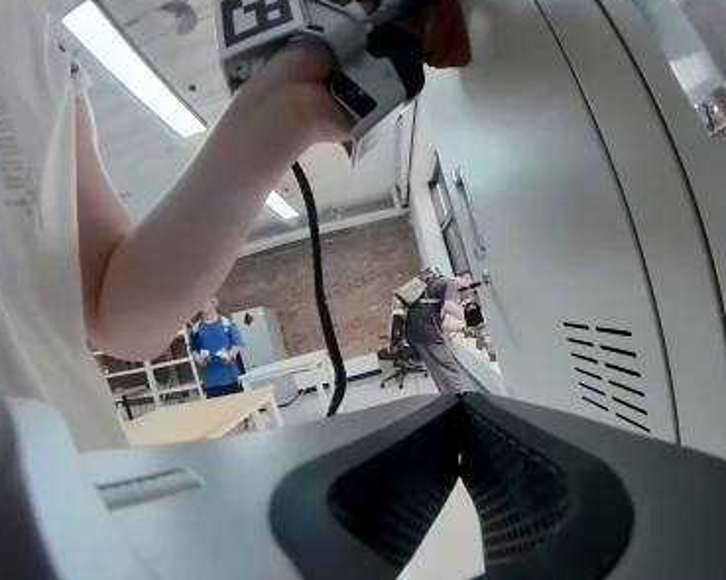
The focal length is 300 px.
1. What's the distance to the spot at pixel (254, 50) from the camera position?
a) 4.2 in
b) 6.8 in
b) 6.8 in
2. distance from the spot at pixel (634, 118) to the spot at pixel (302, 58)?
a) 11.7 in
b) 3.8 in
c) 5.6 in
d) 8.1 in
d) 8.1 in
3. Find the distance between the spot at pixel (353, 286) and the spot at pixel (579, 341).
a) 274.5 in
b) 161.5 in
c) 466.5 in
b) 161.5 in
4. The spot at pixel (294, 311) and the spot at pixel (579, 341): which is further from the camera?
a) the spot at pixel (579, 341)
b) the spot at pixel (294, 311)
b) the spot at pixel (294, 311)
